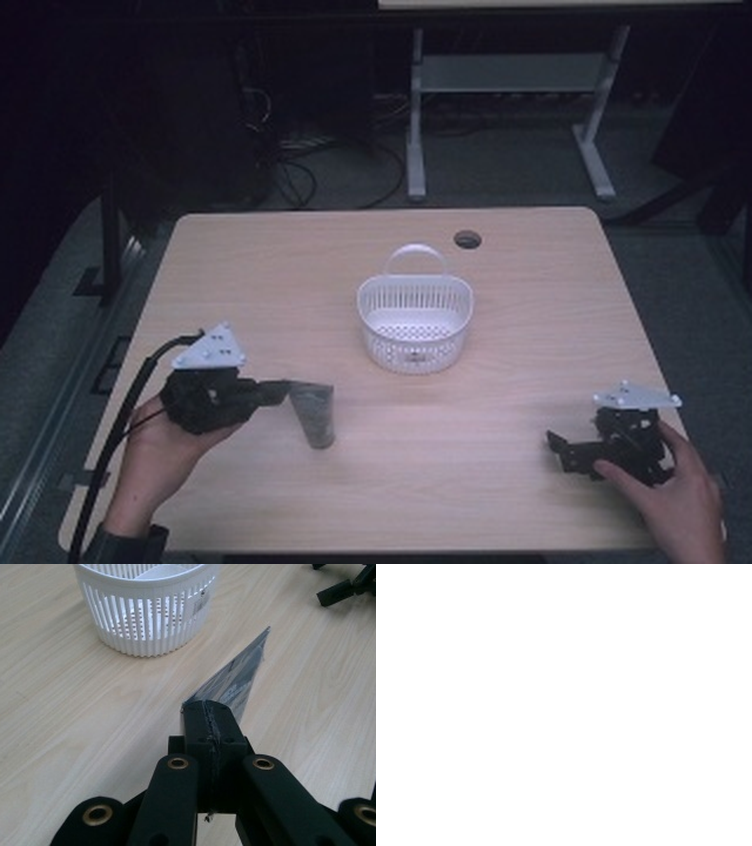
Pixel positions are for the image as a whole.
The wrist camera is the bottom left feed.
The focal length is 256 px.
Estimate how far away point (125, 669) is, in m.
0.283
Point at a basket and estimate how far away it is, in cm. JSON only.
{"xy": [147, 604], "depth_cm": 22.4}
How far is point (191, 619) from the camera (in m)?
0.269
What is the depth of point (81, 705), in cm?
25.6
